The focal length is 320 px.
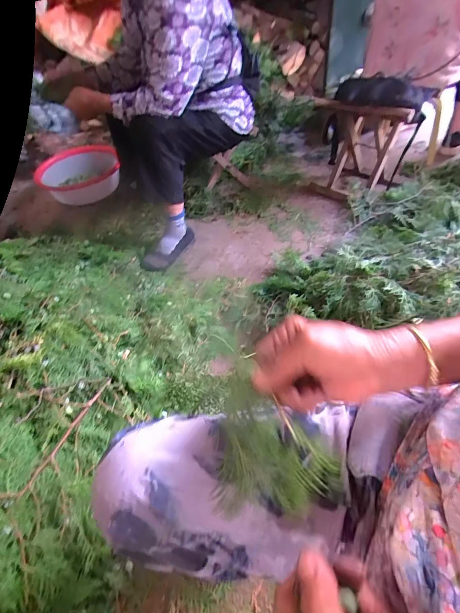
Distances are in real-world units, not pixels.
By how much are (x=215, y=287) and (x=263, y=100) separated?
984 mm

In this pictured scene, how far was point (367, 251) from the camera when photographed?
948mm

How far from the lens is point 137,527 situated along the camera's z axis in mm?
273

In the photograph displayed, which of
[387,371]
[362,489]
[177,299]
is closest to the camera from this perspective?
[387,371]

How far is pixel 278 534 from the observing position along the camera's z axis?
29.6 cm

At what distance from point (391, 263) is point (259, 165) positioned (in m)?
0.797

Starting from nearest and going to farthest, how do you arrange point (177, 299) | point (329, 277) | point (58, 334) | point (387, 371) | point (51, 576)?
1. point (387, 371)
2. point (51, 576)
3. point (58, 334)
4. point (329, 277)
5. point (177, 299)

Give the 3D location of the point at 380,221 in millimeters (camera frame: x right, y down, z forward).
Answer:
(505, -285, 1078)

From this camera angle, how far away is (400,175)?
116.4 centimetres

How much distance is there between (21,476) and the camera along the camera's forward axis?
527 mm

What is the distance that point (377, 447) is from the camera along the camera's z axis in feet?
0.951

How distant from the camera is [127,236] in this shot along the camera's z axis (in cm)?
117.5

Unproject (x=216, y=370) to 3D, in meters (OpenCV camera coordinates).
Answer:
(-0.034, 0.160, 0.800)

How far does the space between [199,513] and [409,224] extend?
103.5 centimetres

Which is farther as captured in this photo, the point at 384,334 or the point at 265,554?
the point at 265,554

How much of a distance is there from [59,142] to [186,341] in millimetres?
1172

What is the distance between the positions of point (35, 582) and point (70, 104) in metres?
1.019

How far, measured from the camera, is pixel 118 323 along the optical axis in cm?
74.9

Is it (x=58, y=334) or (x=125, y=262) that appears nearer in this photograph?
(x=58, y=334)

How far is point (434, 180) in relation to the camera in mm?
1127

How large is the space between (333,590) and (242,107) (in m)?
1.087

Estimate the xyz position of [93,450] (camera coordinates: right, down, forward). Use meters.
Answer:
(-0.263, 0.279, 0.619)

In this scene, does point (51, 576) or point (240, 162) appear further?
point (240, 162)
